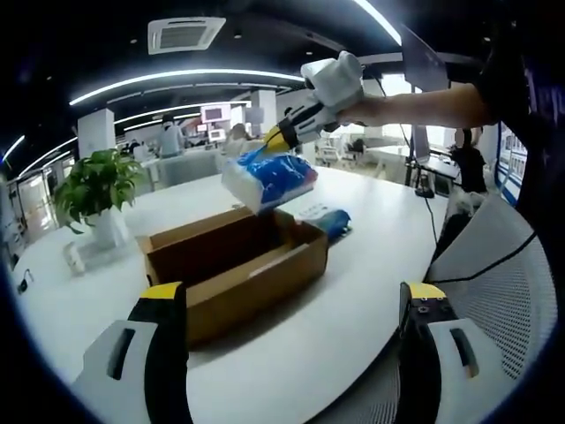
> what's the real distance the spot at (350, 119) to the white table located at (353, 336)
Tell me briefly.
Going straight from the spot at (350, 119) to the white table located at (353, 336) covers 316 mm.
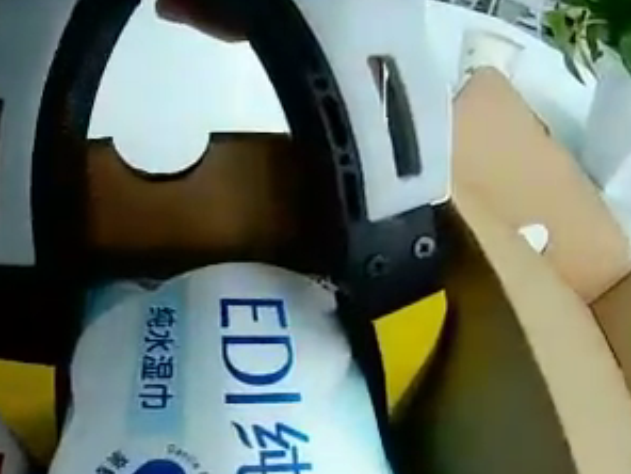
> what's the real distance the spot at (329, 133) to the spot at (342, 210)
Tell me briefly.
Going straight from the spot at (329, 133) to the spot at (342, 210) covers 16 mm.
